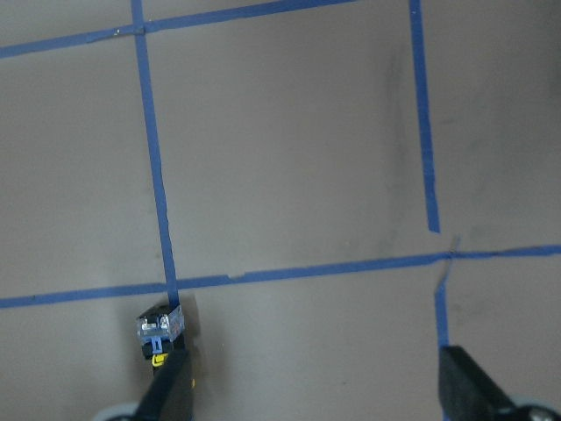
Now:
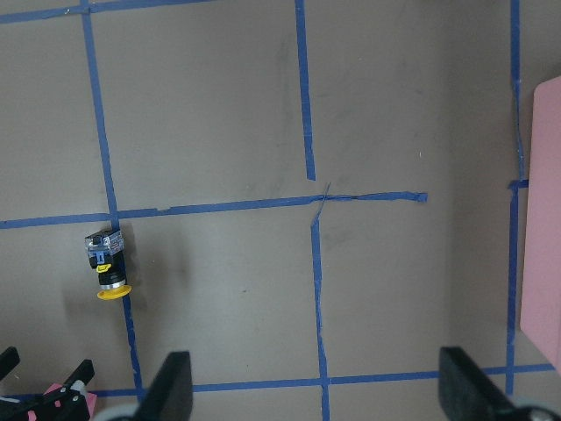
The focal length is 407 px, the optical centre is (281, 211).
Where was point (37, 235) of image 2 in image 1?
[73, 313]
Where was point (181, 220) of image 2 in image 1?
[259, 290]
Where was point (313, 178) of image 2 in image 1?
[437, 230]
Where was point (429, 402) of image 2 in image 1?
out of view
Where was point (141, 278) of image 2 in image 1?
[207, 368]
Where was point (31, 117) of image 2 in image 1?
[69, 164]
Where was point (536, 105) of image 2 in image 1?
out of view
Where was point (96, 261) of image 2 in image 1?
[152, 350]
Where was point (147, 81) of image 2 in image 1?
[216, 112]
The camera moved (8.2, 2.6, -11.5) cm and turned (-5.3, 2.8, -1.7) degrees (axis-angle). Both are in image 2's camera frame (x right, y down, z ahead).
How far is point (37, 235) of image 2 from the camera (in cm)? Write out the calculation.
Same point in image 1: (73, 313)
Lens distortion: small
Corrected for the turn = (73, 313) rotated by (5.3, -2.8, 1.7) degrees = (49, 269)
Shift in y = 269 − 235 = 34 px
Pixels from centre = 269 − 211 = 58 px
Depth = (focal length × move down − pixels from centre × move ahead) / shift = (407 × 2.6 − 58 × (-11.5)) / 34 = (1058.2 − (-667)) / 34 = 1725.2 / 34 = 50.7 cm
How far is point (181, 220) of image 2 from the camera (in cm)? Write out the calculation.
Same point in image 1: (259, 290)
Lens distortion: small
Corrected for the turn = (259, 290) rotated by (5.3, -2.8, 1.7) degrees = (238, 251)
Shift in x = 238 − 181 = 57 px
Pixels from centre = 238 − 281 = -43 px
Depth = (focal length × move right − pixels from centre × move ahead) / shift = (407 × 8.2 − (-43) × (-11.5)) / 57 = (3337.4 − 494.5) / 57 = 2842.9 / 57 = 49.9 cm
